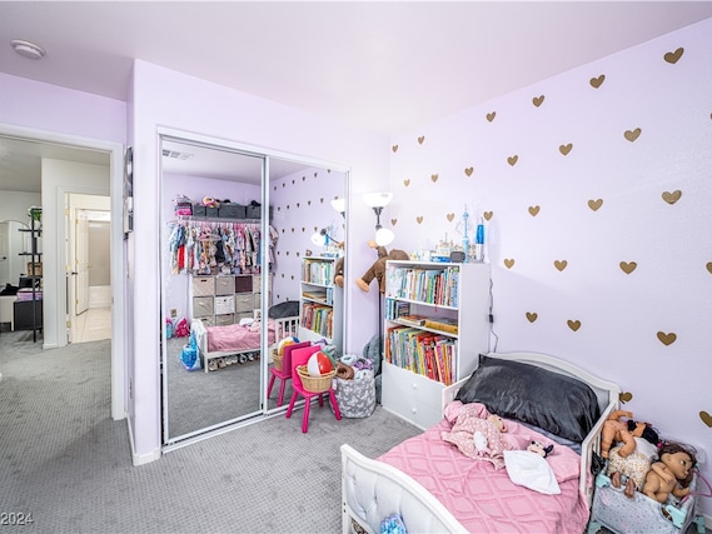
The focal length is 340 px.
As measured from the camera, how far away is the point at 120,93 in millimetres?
2546

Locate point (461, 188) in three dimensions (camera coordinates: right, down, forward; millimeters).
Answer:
(864, -646, 2809)

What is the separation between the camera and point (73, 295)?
606cm

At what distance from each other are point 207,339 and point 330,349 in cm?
105

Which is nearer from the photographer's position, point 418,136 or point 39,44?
point 39,44

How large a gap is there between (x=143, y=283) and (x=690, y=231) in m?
3.09

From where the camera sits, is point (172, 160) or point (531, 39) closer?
point (531, 39)

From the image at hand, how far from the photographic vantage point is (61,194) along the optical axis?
14.5 feet

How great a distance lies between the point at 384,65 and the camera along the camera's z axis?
213 centimetres

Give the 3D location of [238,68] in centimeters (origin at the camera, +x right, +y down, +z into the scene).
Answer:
(-75, -127, 221)

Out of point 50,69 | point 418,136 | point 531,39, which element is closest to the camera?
point 531,39

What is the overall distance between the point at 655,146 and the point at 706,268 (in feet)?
2.27

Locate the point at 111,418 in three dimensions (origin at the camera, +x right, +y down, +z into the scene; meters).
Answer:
(-1.97, 1.22, 2.83)

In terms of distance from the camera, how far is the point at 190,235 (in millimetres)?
2646

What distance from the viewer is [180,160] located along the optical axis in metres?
2.46

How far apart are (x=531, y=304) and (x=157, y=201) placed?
2.58 meters

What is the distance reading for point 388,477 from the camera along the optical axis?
1.36m

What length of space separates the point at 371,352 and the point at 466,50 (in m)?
2.48

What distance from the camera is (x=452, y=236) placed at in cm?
286

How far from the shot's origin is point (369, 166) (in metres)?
3.29

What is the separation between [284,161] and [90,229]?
7.30 m

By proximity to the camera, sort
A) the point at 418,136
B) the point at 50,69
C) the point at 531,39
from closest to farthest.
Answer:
the point at 531,39, the point at 50,69, the point at 418,136

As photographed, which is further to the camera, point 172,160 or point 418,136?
point 418,136
